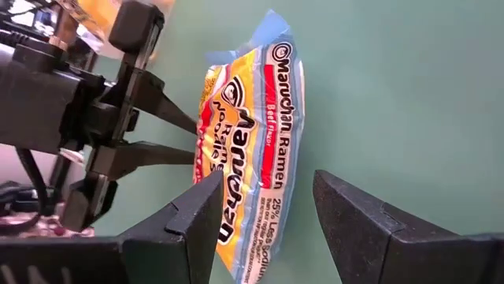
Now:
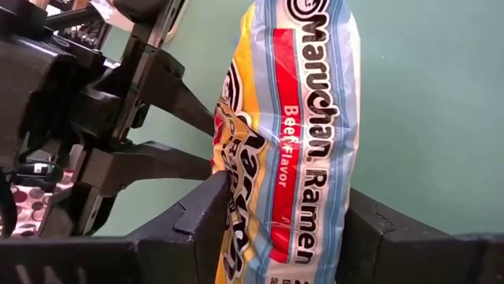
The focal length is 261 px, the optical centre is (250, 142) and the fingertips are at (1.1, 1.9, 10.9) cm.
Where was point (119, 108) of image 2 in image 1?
[117, 115]
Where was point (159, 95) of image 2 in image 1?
[146, 103]
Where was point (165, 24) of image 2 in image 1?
[147, 51]
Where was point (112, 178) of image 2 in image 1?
[115, 166]
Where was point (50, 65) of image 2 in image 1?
[76, 87]
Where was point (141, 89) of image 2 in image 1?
[133, 100]
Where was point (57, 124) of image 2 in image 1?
[72, 129]
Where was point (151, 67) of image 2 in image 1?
[140, 84]
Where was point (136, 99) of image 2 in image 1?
[129, 108]
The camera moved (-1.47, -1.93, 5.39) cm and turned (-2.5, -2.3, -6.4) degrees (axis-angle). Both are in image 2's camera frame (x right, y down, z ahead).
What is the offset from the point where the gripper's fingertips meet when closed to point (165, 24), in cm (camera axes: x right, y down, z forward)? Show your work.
Same point in image 1: (147, 51)
Lens distortion: small
With the camera's turn undone = (147, 51) rotated by (2.5, 2.3, 6.4) degrees = (169, 29)
Shift in y = 29 - 24 = 5 px, too small to triangulate
Depth ≈ 14.3 cm
Right of the camera = (x - centre x) · depth / focal length = (165 - 250) · 14.3 / 261 = -4.7 cm
Down from the camera = (y - centre y) · depth / focal length = (24 - 142) · 14.3 / 261 = -6.5 cm
Offset = (right, down, depth) - fingertips = (-4.7, -6.5, 14.3) - (1.1, 1.9, 10.9) = (-5.8, -8.4, 3.4) cm
Between the fingers? no
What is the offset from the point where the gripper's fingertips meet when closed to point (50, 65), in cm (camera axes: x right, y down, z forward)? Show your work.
Same point in image 1: (76, 87)
Lens distortion: small
With the camera's turn undone = (76, 87) rotated by (2.5, 2.3, 6.4) degrees = (96, 58)
Shift in x = 96 - 50 = 46 px
Pixels from centre = 96 - 250 = -154 px
Depth = (focal length · move right - pixels from centre · move ahead) / shift = (261 · (-1.47) - (-154) · 5.39) / 46 = (-383.67 - (-830.06)) / 46 = 446.39 / 46 = 9.7 cm
Right of the camera ≈ -7.6 cm
Down from the camera ≈ -2.9 cm
Offset = (right, down, depth) - fingertips = (-7.6, -2.9, 9.7) - (1.1, 1.9, 10.9) = (-8.7, -4.8, -1.2) cm
Between the fingers? no
